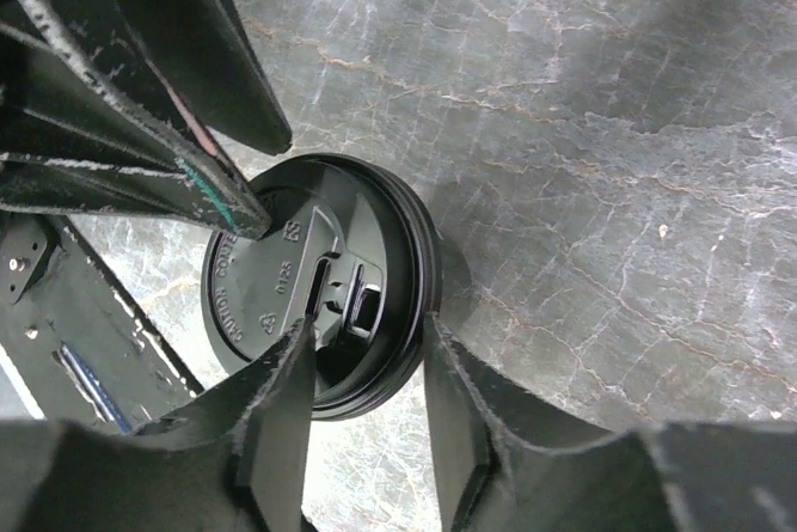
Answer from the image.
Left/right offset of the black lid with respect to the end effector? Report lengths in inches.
0.3 in to the left
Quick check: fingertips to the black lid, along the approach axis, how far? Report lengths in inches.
0.8 in
